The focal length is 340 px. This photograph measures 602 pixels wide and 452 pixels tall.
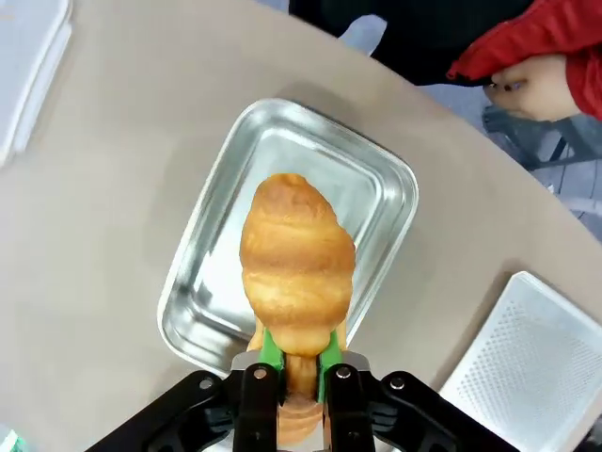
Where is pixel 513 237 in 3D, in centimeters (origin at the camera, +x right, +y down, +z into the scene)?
(19.8, 0.5, 27.8)

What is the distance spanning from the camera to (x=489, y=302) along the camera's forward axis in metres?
0.29

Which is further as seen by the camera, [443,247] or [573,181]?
[573,181]

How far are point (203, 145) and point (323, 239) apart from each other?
172 mm

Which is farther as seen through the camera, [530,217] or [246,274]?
[530,217]

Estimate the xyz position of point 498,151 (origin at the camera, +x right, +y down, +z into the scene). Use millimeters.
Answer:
(174, -72, 262)

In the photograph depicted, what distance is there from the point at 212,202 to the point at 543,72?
0.33m

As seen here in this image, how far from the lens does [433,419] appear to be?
8.0 centimetres

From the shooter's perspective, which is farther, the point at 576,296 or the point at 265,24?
the point at 576,296

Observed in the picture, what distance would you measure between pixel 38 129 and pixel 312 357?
305mm

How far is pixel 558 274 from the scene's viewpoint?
0.29m

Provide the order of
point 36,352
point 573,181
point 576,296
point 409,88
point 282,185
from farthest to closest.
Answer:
point 573,181 → point 576,296 → point 36,352 → point 409,88 → point 282,185

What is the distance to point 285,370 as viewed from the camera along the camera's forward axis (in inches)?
4.50

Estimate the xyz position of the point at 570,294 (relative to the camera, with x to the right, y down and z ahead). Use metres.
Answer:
(0.303, 0.069, 0.295)

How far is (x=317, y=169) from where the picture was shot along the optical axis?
25.3cm

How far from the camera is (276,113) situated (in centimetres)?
20.7

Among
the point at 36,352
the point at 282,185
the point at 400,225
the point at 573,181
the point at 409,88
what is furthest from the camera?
the point at 573,181

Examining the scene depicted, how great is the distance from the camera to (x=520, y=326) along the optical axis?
0.973 ft

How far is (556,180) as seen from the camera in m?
1.18

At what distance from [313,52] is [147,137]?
14.7 cm

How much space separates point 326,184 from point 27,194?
27.8cm

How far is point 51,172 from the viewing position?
24.2 cm

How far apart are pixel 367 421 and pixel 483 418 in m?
0.35
